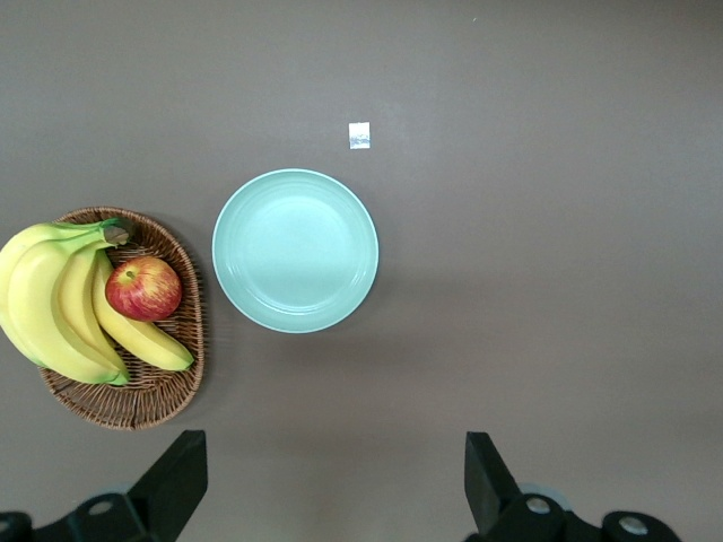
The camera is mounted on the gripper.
- Lateral offset, tool tip to the pale green plate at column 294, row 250?
- left 3.0 in
- Depth reading at the small pale tag?
- 20.6 in
- how far sideways is the brown wicker basket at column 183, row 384 from the tool tip
- left 8.6 in
- tcp to the pale green plate along the approach axis, how far
- 15.0 in
- Using the camera on the wrist, should the hand be nudged up or down to point right at the pale green plate?
- up
